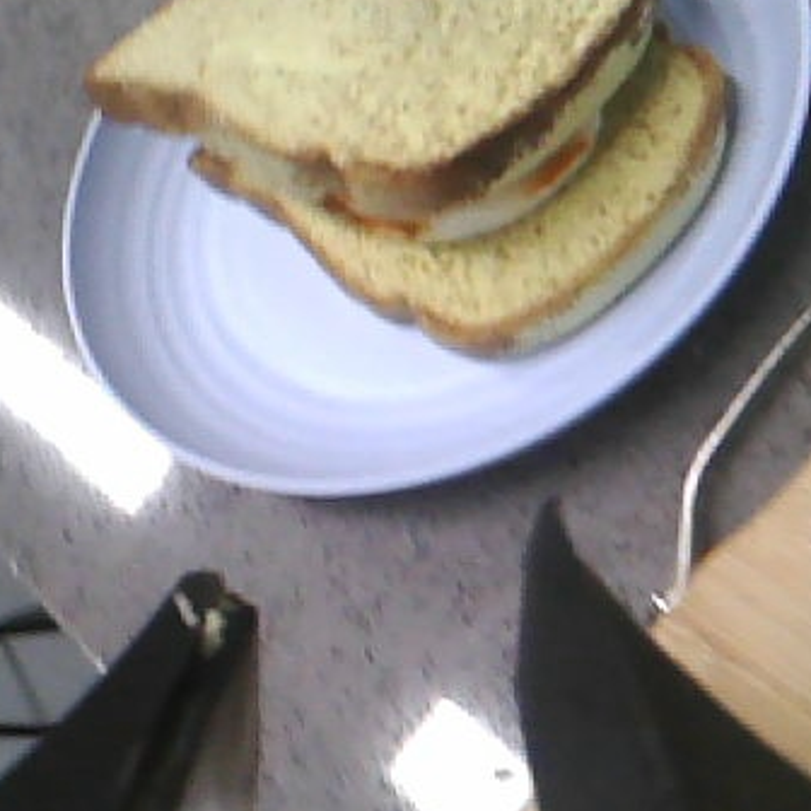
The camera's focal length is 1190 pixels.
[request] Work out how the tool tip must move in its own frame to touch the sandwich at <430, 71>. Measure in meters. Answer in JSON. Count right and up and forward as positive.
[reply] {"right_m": 0.013, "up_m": 0.028, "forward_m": 0.195}
